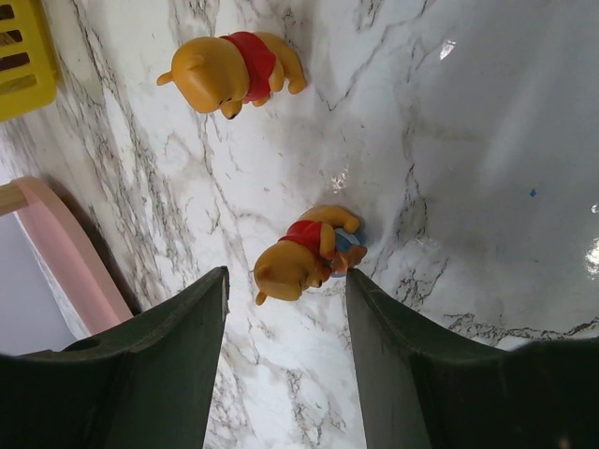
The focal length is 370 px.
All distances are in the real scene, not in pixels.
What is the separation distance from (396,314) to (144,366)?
5.9cm

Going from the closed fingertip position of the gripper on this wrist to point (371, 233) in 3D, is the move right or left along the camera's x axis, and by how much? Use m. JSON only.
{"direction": "right", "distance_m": 0.038}

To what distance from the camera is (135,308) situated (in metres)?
0.442

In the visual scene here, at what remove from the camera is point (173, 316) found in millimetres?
93

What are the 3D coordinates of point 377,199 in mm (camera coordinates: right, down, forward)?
(32, -12, 155)

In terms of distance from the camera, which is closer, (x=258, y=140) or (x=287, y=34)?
(x=287, y=34)

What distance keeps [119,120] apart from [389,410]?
26.1 cm

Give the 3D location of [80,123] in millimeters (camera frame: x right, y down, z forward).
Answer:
(-182, -87, 297)

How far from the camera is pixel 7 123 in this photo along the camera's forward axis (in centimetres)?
41.7

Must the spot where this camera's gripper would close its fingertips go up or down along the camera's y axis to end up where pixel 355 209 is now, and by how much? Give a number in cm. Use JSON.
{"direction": "up", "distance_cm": 2.8}

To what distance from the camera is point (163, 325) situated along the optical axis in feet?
0.286

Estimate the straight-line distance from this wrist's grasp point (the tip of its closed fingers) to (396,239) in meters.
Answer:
0.050

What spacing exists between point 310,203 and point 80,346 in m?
0.123

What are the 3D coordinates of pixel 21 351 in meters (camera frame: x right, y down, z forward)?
(-0.608, 0.265, 0.785)

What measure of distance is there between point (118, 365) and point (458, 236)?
123 mm

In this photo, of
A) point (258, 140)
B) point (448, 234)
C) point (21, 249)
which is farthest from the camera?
point (21, 249)

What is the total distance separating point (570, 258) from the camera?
0.391 ft

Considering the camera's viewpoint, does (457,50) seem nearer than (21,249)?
Yes

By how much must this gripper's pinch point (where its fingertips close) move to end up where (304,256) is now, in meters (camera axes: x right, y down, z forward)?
(0.007, -0.008, -0.005)

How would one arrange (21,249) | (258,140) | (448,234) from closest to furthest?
(448,234) → (258,140) → (21,249)

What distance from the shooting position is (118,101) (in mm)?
246

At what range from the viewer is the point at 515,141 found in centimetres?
11.3

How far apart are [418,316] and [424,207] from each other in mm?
62

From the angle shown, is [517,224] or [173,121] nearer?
[517,224]

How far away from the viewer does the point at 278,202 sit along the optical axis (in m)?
0.194

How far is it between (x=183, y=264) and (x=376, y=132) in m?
0.214

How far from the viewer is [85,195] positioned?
0.369 meters
